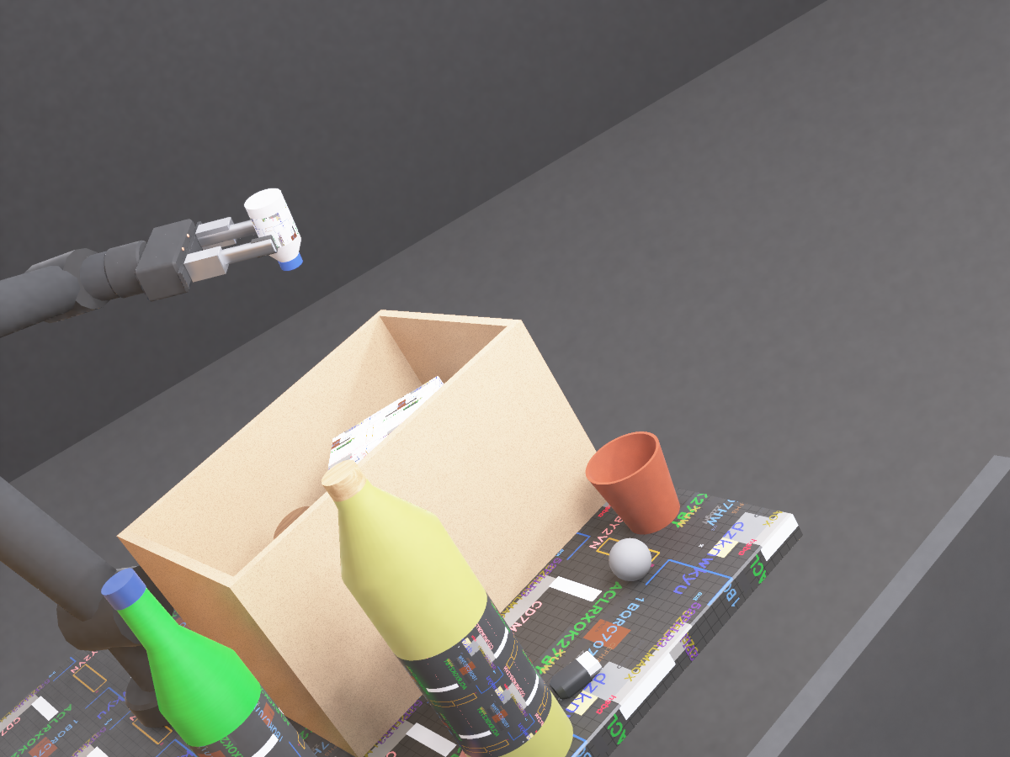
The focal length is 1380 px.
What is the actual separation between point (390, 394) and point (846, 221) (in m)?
1.800

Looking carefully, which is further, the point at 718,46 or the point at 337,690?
the point at 718,46

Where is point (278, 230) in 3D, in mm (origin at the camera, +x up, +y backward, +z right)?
(188, -1756, -289)

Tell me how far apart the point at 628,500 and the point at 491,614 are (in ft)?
0.865

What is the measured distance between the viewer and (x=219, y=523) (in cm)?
143.5

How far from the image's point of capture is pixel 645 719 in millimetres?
2067

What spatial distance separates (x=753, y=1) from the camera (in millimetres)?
4315

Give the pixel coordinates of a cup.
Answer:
[639, 491]

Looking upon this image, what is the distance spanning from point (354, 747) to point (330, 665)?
0.085 metres

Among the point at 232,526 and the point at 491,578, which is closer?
the point at 491,578

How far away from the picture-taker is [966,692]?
99.3 centimetres

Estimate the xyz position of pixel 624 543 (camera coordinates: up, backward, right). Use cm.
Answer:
(-15.3, -127.2, 11.1)

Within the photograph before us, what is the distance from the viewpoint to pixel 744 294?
3.019 meters

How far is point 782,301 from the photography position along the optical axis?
2.913 m

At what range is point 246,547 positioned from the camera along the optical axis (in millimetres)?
1456

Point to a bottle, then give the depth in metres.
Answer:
(203, 683), 1.108 metres

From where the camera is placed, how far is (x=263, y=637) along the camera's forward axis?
1210 millimetres

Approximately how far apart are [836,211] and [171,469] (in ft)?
6.252

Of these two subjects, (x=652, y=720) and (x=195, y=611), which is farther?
(x=652, y=720)
